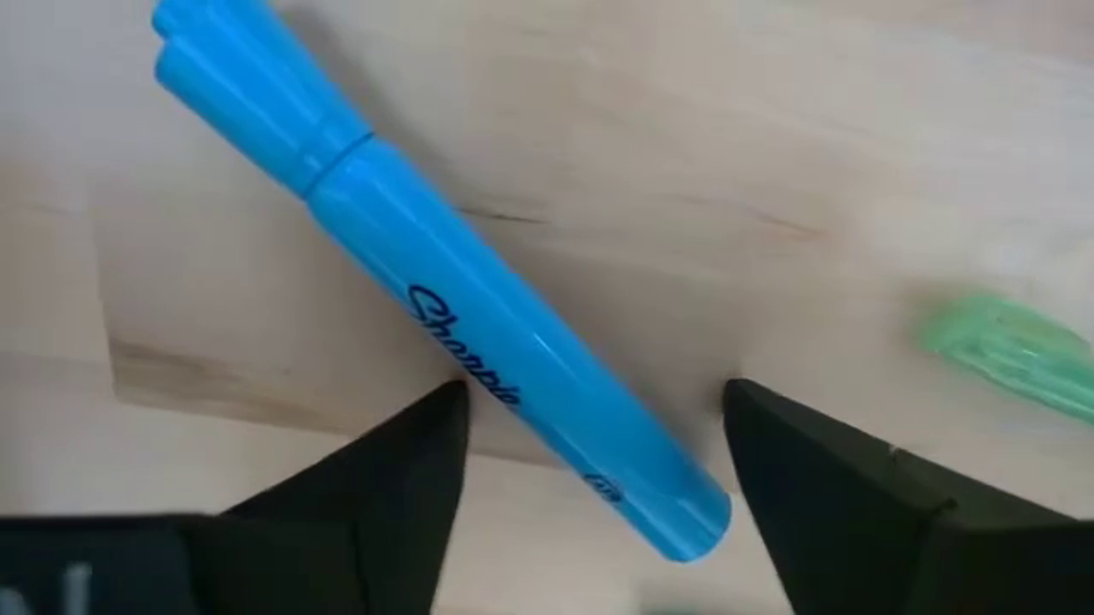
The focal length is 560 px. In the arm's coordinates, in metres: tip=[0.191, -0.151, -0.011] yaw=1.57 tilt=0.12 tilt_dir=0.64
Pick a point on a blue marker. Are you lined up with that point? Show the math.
Blue marker: pixel (236, 67)
Going straight down, the gripper lands at: (602, 409)
Error right in the image ≈ -0.051 m
Error up in the image ≈ 0.063 m
Image right, in the arm's axes = (cos(yaw), sin(yaw)) = (cos(1.57), sin(1.57)) = (0.001, 1.000)
Image up, in the arm's axes = (-sin(yaw), cos(yaw)) = (-1.000, 0.001)
Move = error right · image right + error up · image up = -0.051 · (0.001, 1.000) + 0.063 · (-1.000, 0.001) = (-0.063, -0.051) m
Goal = tip + move = (0.191, -0.151) + (-0.063, -0.051) = (0.128, -0.202) m
Length of the move = √((-0.063)² + (-0.051)²) = 0.081 m
Lined up (within 0.02 m)? 0.081 ≥ 0.02, so no
